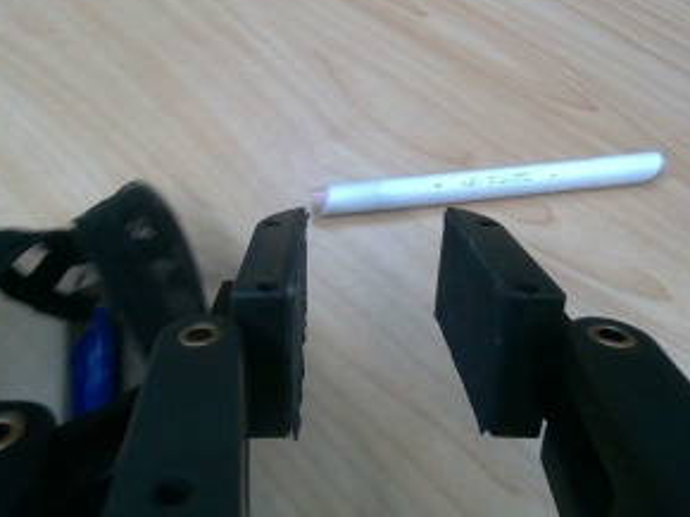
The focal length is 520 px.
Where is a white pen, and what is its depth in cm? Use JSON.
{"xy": [629, 167], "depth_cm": 21.0}
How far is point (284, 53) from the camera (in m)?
0.266
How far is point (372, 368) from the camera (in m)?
0.190
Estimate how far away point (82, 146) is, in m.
0.245
